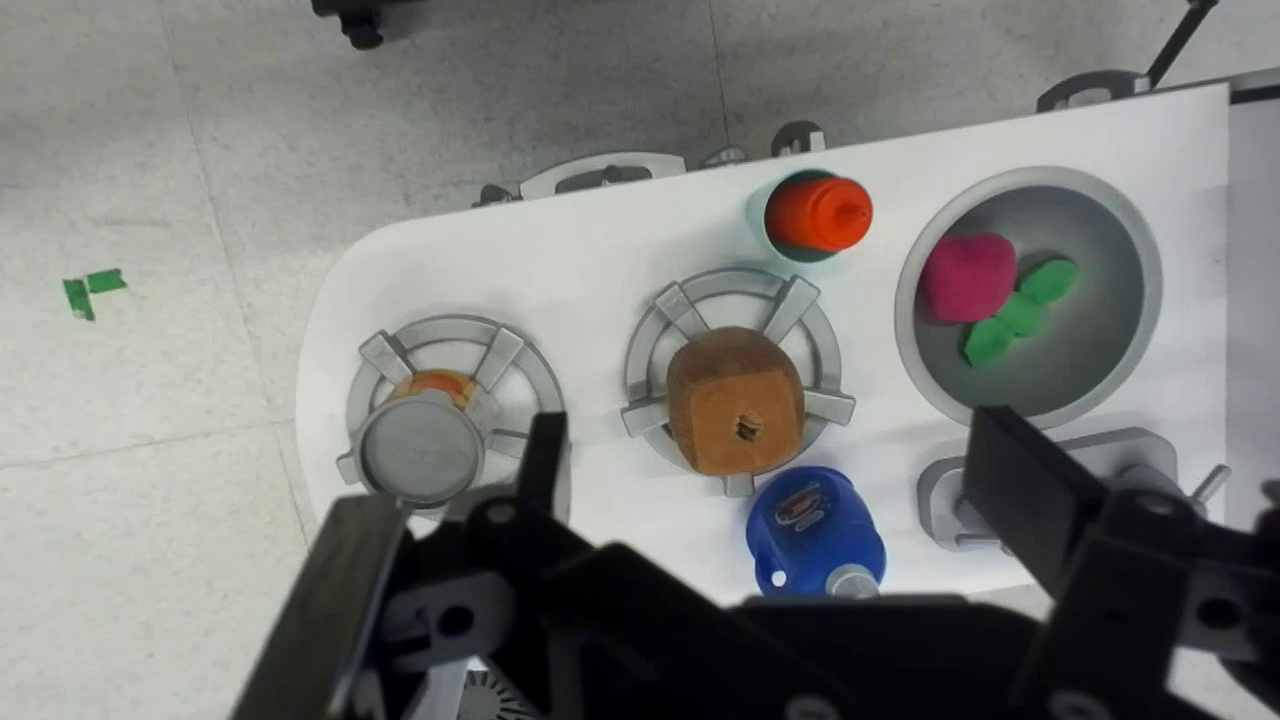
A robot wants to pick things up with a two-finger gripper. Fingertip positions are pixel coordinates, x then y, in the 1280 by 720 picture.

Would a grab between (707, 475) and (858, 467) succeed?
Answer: No

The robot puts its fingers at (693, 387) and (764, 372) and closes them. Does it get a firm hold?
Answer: No

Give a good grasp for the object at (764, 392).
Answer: [[654, 398], [804, 361]]

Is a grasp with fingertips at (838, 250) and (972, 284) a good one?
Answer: No

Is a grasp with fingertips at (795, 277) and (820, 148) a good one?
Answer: Yes

